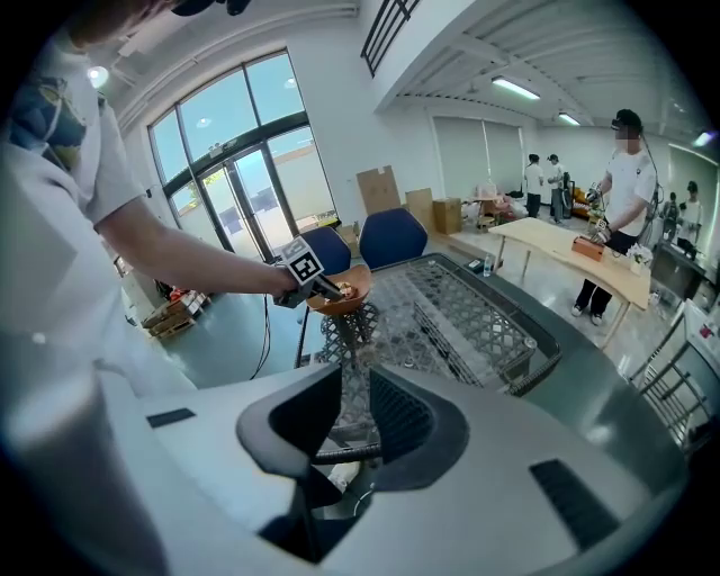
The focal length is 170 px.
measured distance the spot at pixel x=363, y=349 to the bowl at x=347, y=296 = 0.17 m.
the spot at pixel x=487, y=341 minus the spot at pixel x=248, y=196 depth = -2.56 m.
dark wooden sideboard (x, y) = Not in this picture.
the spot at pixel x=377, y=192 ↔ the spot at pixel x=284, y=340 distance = 2.86 m.
